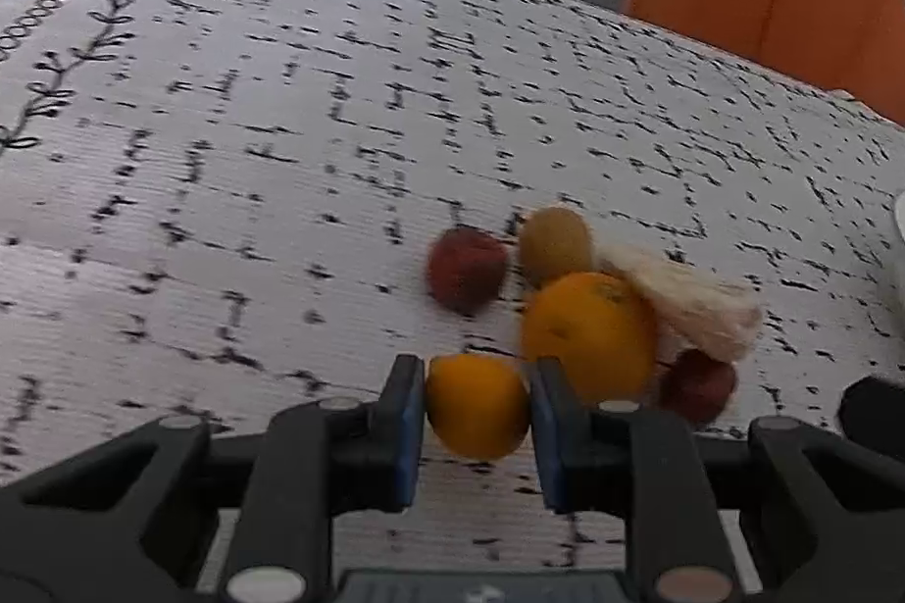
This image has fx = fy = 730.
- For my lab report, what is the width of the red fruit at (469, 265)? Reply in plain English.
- Around 2.3 cm across.
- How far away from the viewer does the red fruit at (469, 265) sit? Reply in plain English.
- The red fruit at (469, 265) sits about 21.1 cm away.
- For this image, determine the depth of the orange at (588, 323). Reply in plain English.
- It's roughly 18.8 cm from the lens.
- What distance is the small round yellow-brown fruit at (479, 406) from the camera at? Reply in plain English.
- The small round yellow-brown fruit at (479, 406) sits about 12.8 cm away.
